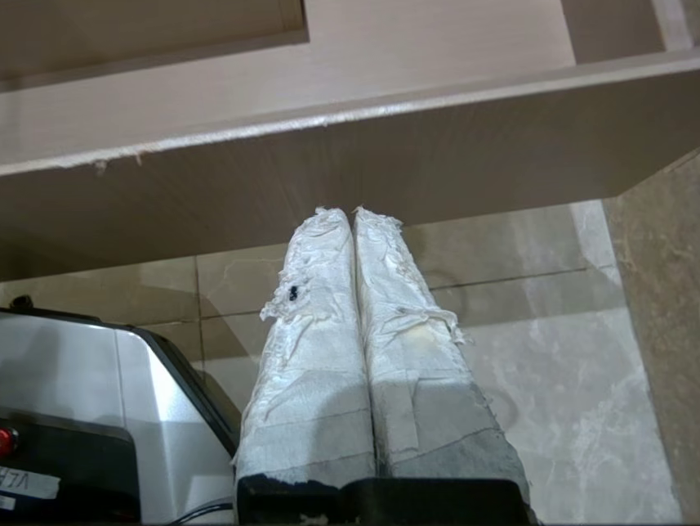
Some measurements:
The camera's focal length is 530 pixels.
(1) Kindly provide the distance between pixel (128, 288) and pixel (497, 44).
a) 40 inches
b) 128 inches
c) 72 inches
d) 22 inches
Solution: d
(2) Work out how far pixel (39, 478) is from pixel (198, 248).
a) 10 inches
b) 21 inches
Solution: a
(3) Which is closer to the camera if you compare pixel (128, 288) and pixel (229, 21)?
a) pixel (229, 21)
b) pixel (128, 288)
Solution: a
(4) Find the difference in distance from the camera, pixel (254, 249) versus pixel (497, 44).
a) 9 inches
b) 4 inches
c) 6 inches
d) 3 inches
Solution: a
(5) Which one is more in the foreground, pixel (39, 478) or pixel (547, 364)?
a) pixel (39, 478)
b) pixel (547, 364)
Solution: a
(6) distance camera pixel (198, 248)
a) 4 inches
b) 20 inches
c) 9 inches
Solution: b
